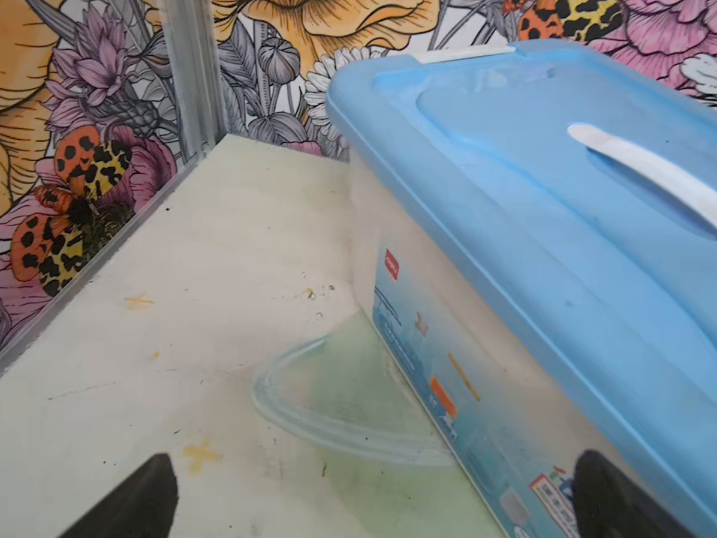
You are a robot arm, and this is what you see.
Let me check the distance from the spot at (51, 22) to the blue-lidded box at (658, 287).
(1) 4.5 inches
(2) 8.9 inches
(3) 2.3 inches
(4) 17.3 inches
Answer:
(4)
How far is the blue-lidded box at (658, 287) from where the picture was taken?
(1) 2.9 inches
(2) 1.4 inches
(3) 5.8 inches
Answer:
(3)
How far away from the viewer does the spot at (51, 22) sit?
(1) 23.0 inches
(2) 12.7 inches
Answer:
(2)
